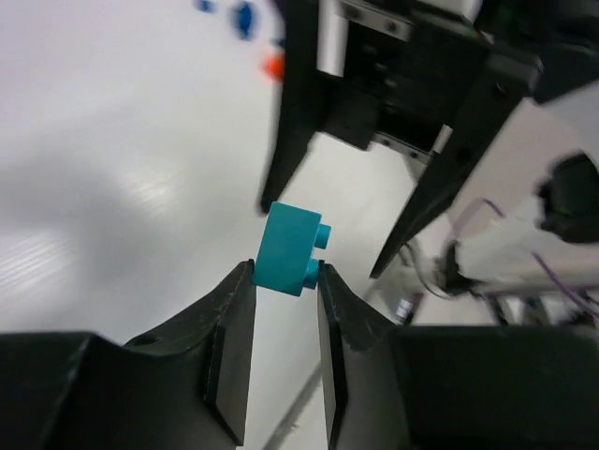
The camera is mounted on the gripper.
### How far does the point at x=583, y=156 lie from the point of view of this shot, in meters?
Estimated at 0.413 m.

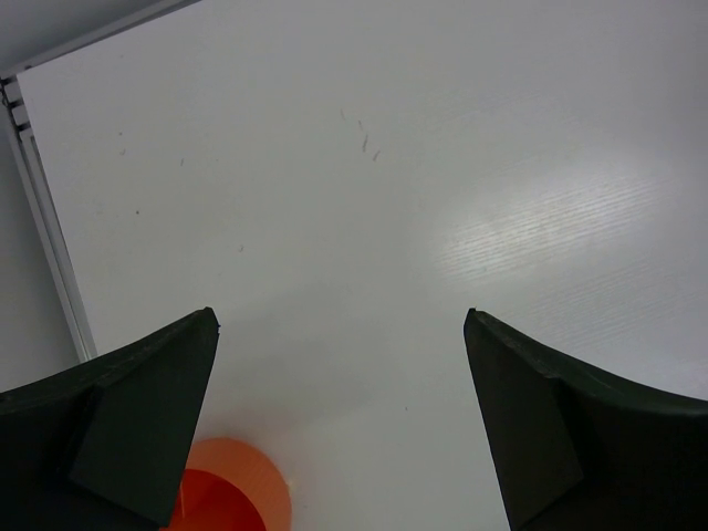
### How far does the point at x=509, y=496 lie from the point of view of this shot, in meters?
Estimated at 0.109 m.

